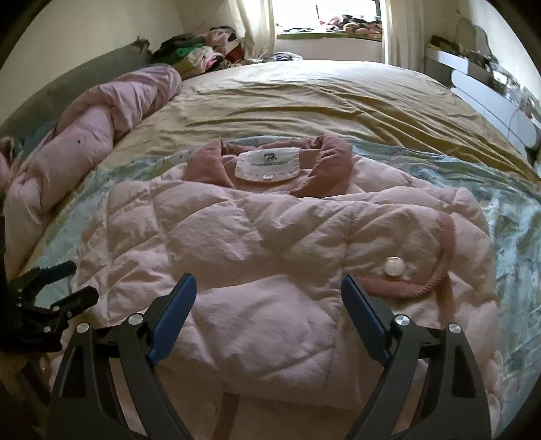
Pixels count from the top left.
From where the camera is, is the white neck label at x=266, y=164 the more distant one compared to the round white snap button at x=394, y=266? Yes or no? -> yes
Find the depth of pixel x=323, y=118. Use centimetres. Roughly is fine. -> about 40 centimetres
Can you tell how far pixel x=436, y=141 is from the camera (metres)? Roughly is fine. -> about 0.29 metres
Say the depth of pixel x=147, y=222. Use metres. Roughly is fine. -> about 0.18 metres
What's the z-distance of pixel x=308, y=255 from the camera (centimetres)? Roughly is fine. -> about 13 centimetres
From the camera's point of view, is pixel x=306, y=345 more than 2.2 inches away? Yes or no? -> yes
